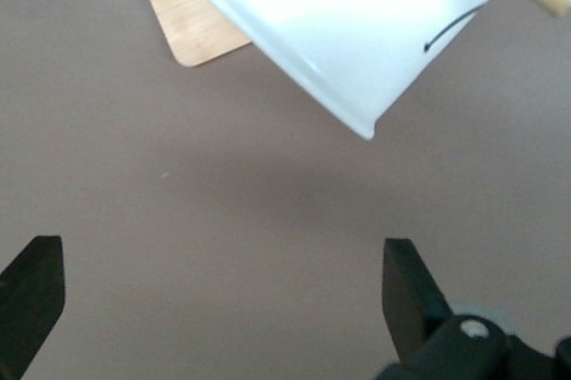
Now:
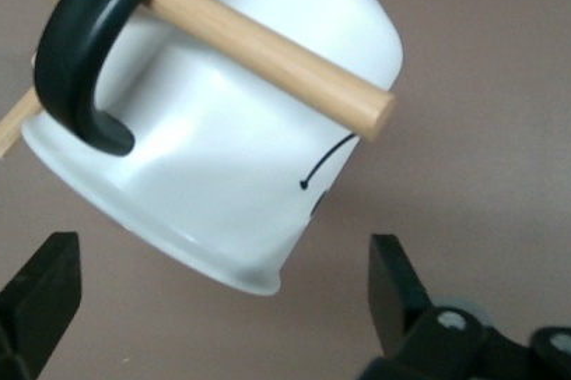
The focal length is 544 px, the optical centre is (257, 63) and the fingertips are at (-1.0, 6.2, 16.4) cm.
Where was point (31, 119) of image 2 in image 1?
out of view
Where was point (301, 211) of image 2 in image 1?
[413, 72]
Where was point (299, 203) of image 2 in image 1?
[415, 64]
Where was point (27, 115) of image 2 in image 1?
out of view
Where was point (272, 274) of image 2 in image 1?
[372, 120]
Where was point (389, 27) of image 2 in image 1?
out of view
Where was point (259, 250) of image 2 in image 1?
[368, 96]
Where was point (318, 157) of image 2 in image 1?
[445, 24]
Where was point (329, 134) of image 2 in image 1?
[461, 5]
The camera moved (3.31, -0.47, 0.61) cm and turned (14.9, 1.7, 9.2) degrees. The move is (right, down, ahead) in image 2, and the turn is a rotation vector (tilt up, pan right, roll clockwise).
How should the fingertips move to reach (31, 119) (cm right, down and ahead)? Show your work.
Match in image 1: out of view, so can't triangulate
Depth by eye ≈ 15.6 cm
Right of the camera = (x - centre x) * depth / focal length = (31 - 257) * 15.6 / 544 = -6.5 cm
Down from the camera = (y - centre y) * depth / focal length = (119 - 63) * 15.6 / 544 = 1.6 cm
Offset = (right, down, depth) - fingertips = (-6.5, 1.6, 15.6) - (-1.0, 6.2, 16.4) = (-5.5, -4.6, -0.8) cm
Between the fingers? no
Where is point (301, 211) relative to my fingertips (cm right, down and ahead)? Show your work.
Match in image 1: (413, 72)
Lens distortion: small
Without the rotation = (413, 72) rotated by (-14.9, -1.7, -9.2) degrees = (411, 191)
Shift in x = 411 - 301 = 110 px
Pixels from centre = 411 - 257 = 154 px
Depth = (focal length * move right - pixels from centre * move ahead) / shift = (544 * 3.31 - 154 * 0.61) / 110 = (1800.64 - 93.94) / 110 = 1706.7 / 110 = 15.5 cm
Right of the camera = (x - centre x) * depth / focal length = (301 - 257) * 15.5 / 544 = 1.3 cm
Down from the camera = (y - centre y) * depth / focal length = (211 - 63) * 15.5 / 544 = 4.2 cm
Offset = (right, down, depth) - fingertips = (1.3, 4.2, 15.5) - (-1.0, 6.2, 16.4) = (2.3, -2.0, -0.9) cm
Between the fingers? no
